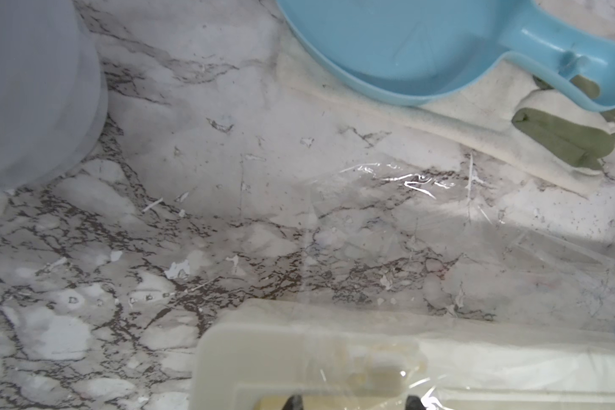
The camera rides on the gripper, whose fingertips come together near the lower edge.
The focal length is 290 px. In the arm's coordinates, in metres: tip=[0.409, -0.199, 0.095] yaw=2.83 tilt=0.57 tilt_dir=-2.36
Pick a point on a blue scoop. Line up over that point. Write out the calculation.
Blue scoop: pixel (409, 44)
Spot straight below the gripper: (311, 339)
Error right in the image ≈ 0.059 m
Error up in the image ≈ 0.169 m
Image right, in the arm's axes = (cos(yaw), sin(yaw)) = (cos(2.83), sin(2.83)) = (-0.952, 0.307)
Image up, in the arm's axes = (-sin(yaw), cos(yaw)) = (-0.307, -0.952)
Move = error right · image right + error up · image up = 0.059 · (-0.952, 0.307) + 0.169 · (-0.307, -0.952) = (-0.108, -0.143) m
Goal = tip + move = (0.409, -0.199) + (-0.108, -0.143) = (0.301, -0.342) m
Length of the move = √((-0.108)² + (-0.143)²) = 0.179 m
Lined up before the move (within 0.02 m)? 0.179 ≥ 0.02, so no
